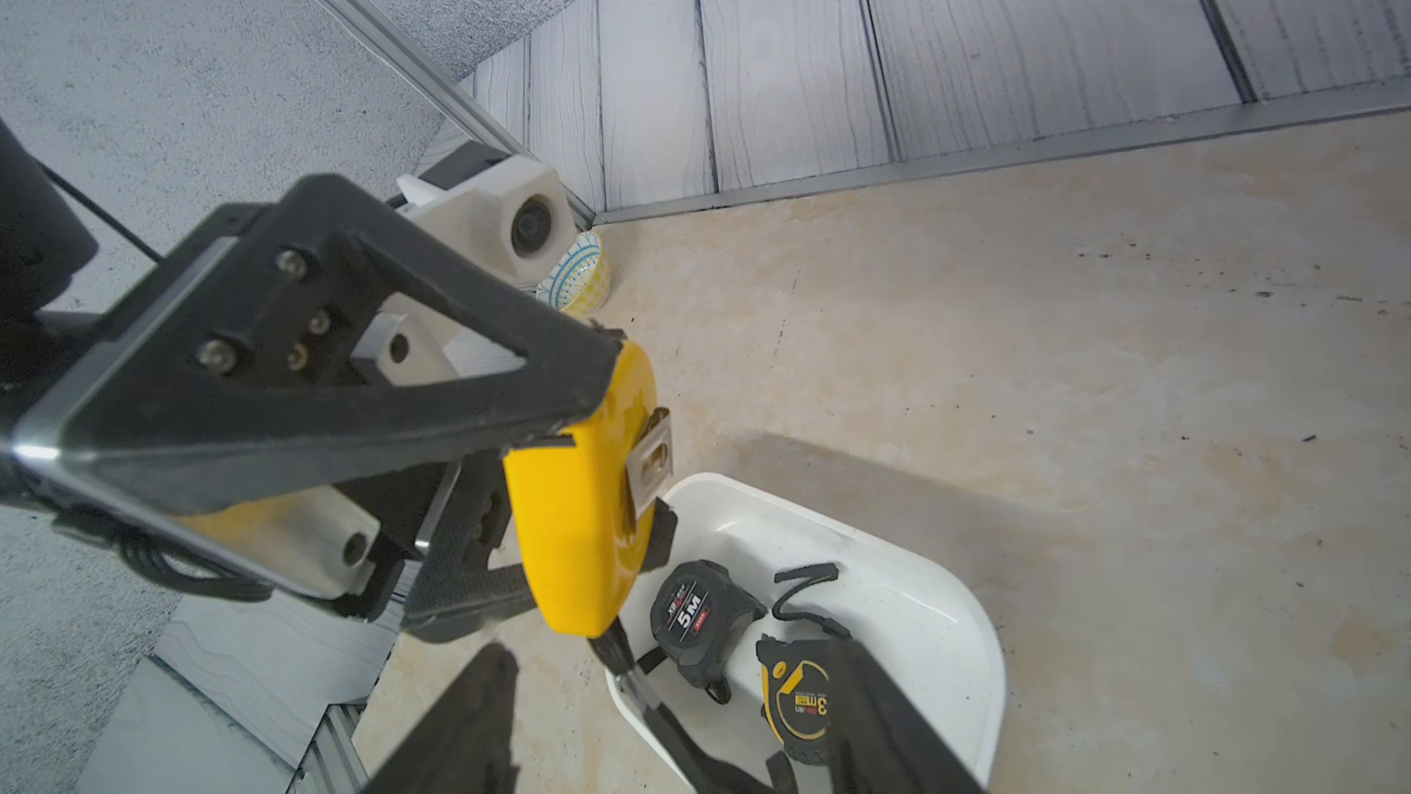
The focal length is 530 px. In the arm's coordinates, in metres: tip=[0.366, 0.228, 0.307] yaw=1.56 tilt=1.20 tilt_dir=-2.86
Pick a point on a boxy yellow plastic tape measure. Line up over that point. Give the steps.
Boxy yellow plastic tape measure: pixel (581, 528)
Where the gripper would land: (1008, 734)
Offset right in the picture: about -0.011 m
Offset up in the picture: about 0.019 m
Picture right, in the arm's axes = (cos(yaw), sin(yaw)) = (cos(1.56), sin(1.56)) = (0.011, 1.000)
Picture up, in the arm's axes = (-sin(yaw), cos(yaw)) = (-1.000, 0.011)
Move = offset right * picture right + offset up * picture up = -0.011 * (0.011, 1.000) + 0.019 * (-1.000, 0.011) = (-0.019, -0.011) m
Goal = tip + move = (0.366, 0.228) + (-0.019, -0.011) = (0.347, 0.217) m
Length of the move = sqrt((-0.019)^2 + (-0.011)^2) = 0.022 m
Lined up before the move (within 0.02 m)? 0.022 >= 0.02, so no
